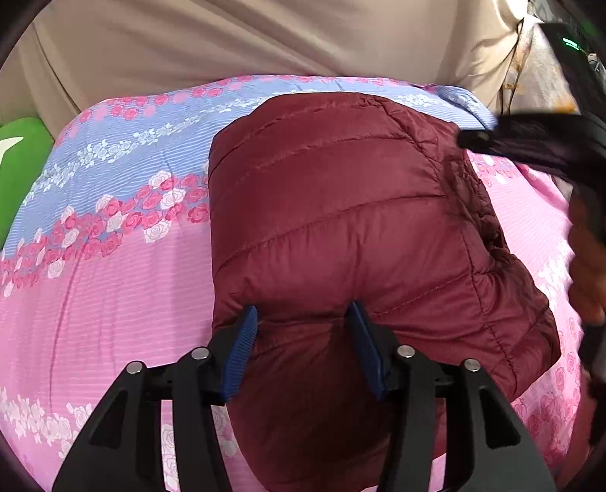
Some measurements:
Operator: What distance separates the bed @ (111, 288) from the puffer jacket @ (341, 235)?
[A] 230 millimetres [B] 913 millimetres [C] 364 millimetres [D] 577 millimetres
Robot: A
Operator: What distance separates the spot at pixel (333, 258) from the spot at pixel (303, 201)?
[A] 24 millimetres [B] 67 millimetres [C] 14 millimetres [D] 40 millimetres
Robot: D
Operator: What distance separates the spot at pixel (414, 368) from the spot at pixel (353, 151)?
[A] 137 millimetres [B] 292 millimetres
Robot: A
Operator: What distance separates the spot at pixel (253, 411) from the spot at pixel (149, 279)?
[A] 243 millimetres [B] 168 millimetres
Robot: B
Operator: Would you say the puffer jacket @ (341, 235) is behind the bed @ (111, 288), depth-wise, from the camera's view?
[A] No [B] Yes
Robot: A
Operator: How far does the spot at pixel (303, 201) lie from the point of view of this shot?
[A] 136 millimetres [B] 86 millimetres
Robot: A
